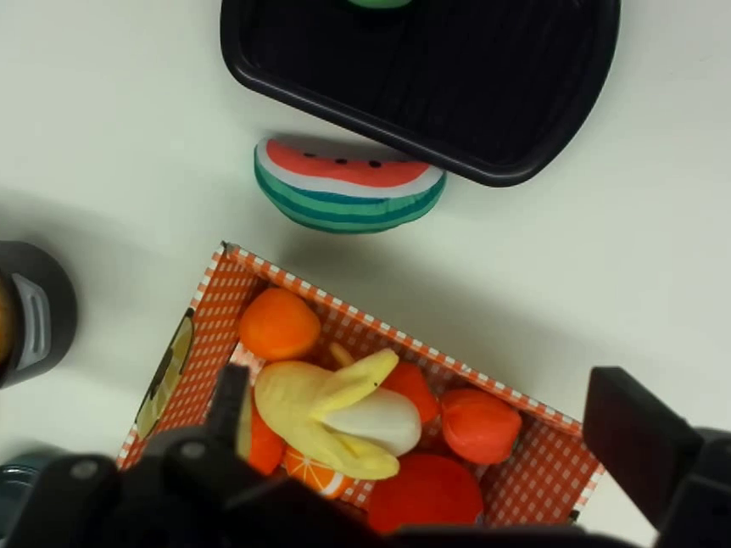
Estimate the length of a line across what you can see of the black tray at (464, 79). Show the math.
Real size ~ 21.9 cm
Opposite edges: (263, 93), (598, 93)
Size in pixels = 598 - 263 = 335 px
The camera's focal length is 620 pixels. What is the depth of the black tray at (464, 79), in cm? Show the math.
Depth = focal length * real size / size in pixels = 620 * 21.9 / 335 = 40.5 cm
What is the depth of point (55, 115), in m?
0.48
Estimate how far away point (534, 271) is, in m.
0.45
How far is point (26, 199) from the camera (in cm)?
49.7
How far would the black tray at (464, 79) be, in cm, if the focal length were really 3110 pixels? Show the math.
Depth = focal length * real size / size in pixels = 3110 * 21.9 / 335 = 203.3 cm
